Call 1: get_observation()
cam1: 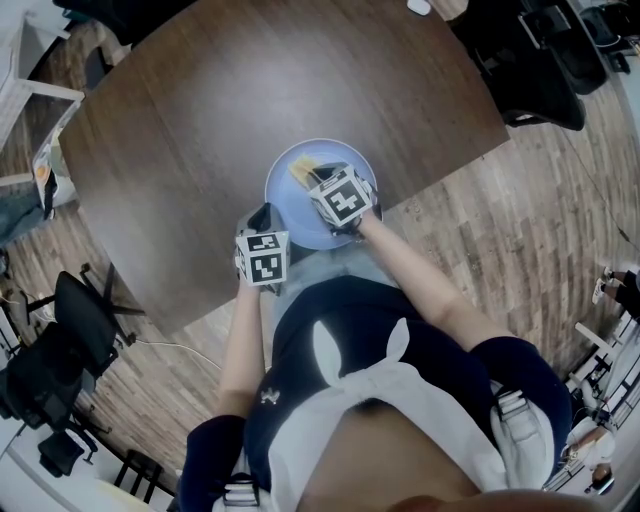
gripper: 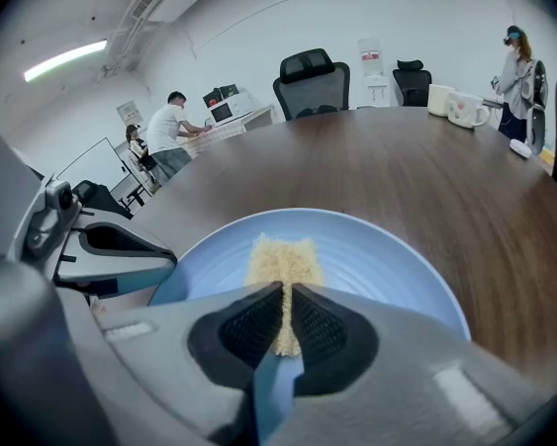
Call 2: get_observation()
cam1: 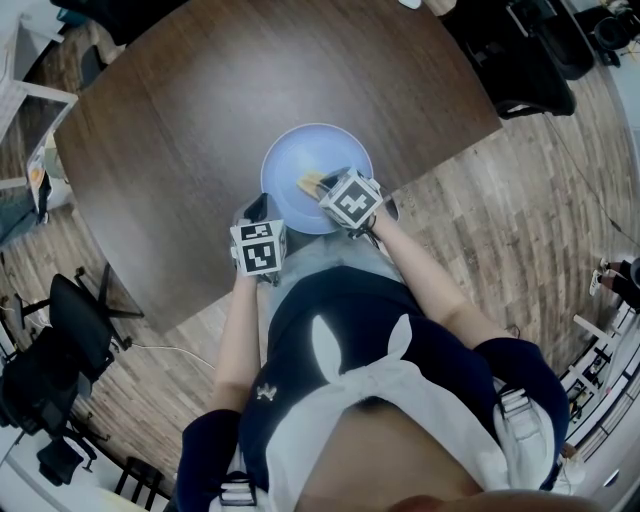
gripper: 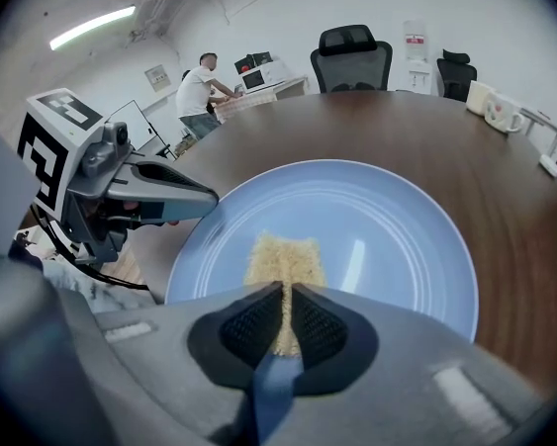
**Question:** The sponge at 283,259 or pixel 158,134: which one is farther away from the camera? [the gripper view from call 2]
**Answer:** Pixel 158,134

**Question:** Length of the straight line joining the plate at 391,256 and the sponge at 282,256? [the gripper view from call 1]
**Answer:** 3.4in

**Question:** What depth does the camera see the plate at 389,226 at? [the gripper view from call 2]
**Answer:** 4.6in

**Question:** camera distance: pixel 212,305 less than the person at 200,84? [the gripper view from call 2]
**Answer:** Yes

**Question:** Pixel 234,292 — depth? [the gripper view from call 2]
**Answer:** 3.7in

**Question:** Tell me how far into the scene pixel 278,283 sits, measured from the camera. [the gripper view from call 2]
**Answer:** 4.6in

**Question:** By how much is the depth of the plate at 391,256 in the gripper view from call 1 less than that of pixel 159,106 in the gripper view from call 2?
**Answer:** 86.7in

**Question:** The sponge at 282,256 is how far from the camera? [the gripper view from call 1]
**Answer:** 5.0in

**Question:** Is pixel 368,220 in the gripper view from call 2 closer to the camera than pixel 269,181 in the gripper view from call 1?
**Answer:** Yes

